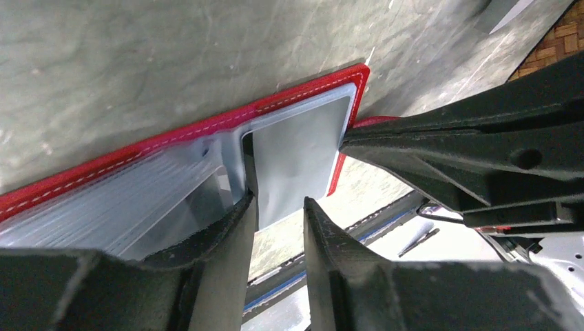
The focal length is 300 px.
At what distance from the camera does pixel x=534, y=81 appear?
1) 1.162 metres 2) 0.539 metres 3) 0.116 metres 4) 0.250 metres
3

What's the camera's distance to pixel x=443, y=81?
1) 0.412 metres 2) 0.199 metres
2

Camera distance of pixel x=304, y=65?
1) 0.246 metres 2) 0.054 metres 3) 0.116 metres
3

In terms of distance from the camera, does pixel x=301, y=126 exceed pixel x=63, y=223?
1) Yes 2) No
1

Distance of pixel x=378, y=87 from the lens?
1) 0.225 metres 2) 0.158 metres 3) 0.455 metres 4) 0.320 metres
2

Work out how far pixel x=34, y=92 is from the camera's viewpoint.
1) 0.071 metres 2) 0.264 metres 3) 0.137 metres
1

how far is pixel x=63, y=223 from pixel x=301, y=126 in real life
1) 0.093 metres 2) 0.169 metres
1

